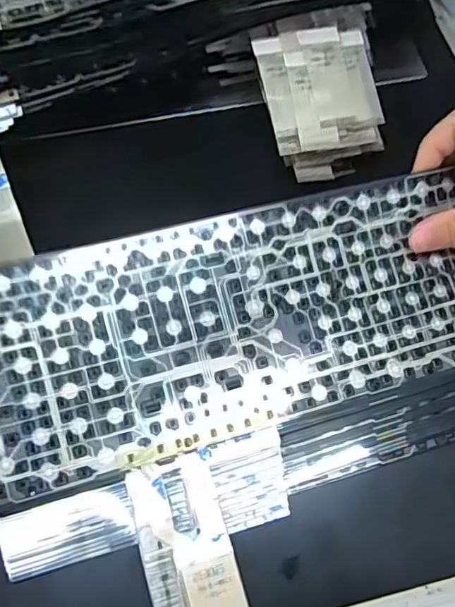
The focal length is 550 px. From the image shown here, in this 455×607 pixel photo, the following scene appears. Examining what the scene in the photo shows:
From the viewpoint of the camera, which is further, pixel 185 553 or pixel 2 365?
pixel 2 365

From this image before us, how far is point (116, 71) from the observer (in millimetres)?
376

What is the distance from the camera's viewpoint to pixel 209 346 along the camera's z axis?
0.31 meters

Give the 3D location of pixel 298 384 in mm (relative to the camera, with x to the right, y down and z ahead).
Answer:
(40, 46, 305)

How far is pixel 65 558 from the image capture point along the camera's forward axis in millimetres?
284

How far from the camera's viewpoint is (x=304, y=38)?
0.38 meters

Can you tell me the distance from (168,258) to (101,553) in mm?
162

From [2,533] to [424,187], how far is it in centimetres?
30.5

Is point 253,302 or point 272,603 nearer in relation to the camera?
point 272,603

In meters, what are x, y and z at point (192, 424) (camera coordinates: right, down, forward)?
(-0.018, 0.065, 0.293)

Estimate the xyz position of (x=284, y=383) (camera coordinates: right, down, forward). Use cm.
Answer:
(3.2, 4.5, 30.5)

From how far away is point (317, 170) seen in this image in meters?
0.39

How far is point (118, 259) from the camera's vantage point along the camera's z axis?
1.023 feet

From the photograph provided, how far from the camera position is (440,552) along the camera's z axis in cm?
28.4

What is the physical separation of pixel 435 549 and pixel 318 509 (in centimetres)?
6.7

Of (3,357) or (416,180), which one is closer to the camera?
(3,357)

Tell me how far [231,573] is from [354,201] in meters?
0.22

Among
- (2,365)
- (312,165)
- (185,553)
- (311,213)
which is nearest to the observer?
(185,553)

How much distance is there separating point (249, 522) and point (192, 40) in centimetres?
29.9

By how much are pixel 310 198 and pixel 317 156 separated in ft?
0.23

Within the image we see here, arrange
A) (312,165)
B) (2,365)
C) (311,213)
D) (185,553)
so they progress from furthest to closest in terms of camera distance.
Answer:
(312,165) > (311,213) > (2,365) > (185,553)

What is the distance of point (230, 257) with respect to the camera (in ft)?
1.04

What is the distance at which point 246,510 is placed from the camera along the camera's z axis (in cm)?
29.1
